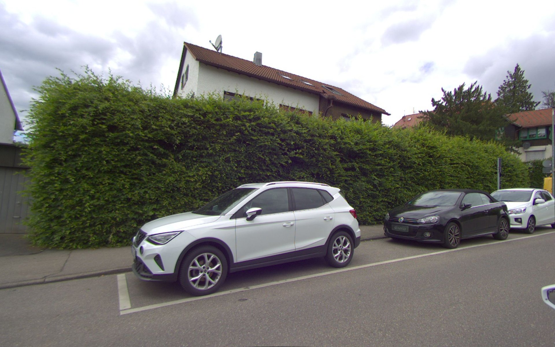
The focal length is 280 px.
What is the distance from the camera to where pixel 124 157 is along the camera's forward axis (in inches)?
282

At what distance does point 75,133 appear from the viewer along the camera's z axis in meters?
6.97

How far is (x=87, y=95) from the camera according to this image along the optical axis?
7.03m

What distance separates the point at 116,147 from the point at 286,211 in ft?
16.7

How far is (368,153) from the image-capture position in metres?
11.2

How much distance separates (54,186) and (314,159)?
7.31 m

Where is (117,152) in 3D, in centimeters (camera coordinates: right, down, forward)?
(-408, -55, 718)

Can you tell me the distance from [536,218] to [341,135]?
7.24 m

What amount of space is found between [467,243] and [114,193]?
347 inches

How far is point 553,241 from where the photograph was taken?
761 cm

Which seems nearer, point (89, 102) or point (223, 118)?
point (89, 102)

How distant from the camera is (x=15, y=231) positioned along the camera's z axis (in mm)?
9152

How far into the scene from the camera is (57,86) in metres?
7.91

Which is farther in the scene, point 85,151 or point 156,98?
point 156,98

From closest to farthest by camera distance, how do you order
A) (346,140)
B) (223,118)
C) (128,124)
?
1. (128,124)
2. (223,118)
3. (346,140)

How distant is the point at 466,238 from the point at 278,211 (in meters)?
6.41

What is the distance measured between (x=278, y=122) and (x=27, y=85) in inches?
278

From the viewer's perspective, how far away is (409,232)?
23.3 ft

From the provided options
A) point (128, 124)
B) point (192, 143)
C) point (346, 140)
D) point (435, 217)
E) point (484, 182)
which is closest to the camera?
point (435, 217)

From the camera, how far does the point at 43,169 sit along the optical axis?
6.74 m

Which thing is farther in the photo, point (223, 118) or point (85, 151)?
point (223, 118)

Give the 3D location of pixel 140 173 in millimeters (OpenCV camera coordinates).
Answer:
(-3541, -53, 7253)

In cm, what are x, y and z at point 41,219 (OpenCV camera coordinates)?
(-566, 101, 677)
